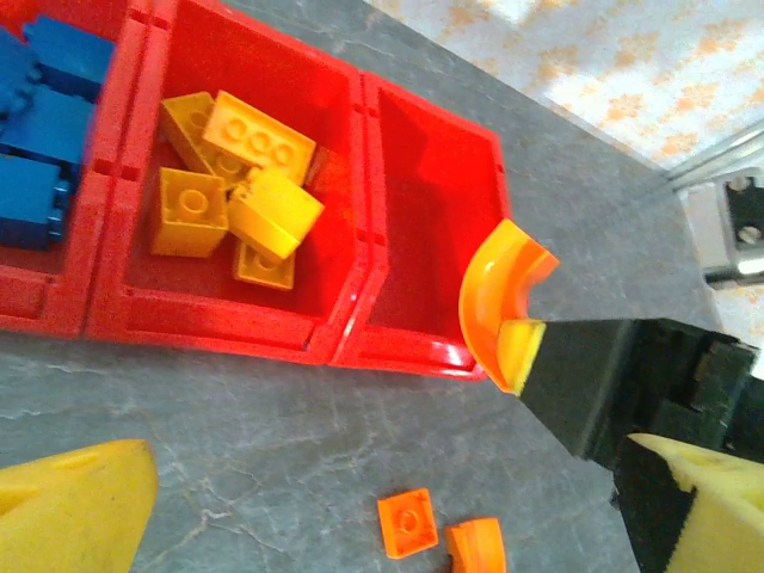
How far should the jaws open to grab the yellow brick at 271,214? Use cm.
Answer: 4.3 centimeters
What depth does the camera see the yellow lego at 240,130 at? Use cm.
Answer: 27.9 centimeters
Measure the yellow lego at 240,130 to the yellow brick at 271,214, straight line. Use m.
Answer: 0.068 meters
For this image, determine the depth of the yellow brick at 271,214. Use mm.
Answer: 248 millimeters
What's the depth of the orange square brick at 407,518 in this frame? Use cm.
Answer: 28.1 centimeters
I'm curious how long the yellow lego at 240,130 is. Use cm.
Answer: 6.4 centimeters
